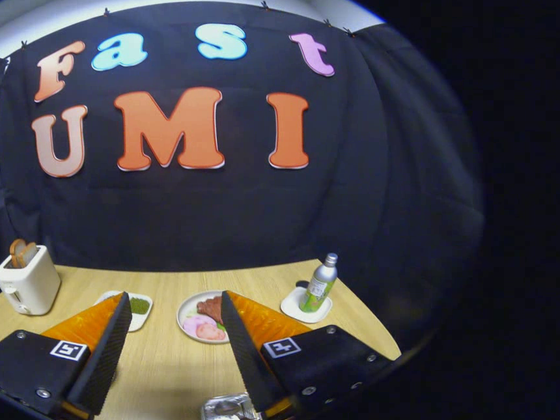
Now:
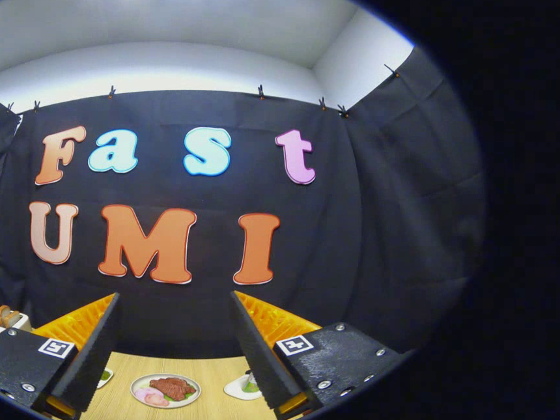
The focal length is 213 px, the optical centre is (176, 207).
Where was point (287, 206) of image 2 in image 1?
[313, 93]
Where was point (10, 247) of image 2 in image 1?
[17, 179]
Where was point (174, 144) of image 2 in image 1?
[185, 37]
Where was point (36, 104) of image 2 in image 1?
[23, 43]
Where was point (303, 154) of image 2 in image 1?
[318, 53]
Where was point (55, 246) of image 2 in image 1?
[65, 155]
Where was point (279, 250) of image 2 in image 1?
[311, 134]
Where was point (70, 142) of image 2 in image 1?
[68, 55]
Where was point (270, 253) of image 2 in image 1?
[303, 135]
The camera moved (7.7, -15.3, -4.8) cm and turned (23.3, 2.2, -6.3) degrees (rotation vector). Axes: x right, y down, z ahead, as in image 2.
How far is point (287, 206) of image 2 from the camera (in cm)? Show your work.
Match in image 1: (313, 93)
Lens distortion: too large to triangulate
Depth by eye ≈ 73.3 cm
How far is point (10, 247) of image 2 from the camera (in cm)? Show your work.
Match in image 1: (17, 179)
Lens distortion: too large to triangulate
Depth by eye ≈ 79.3 cm
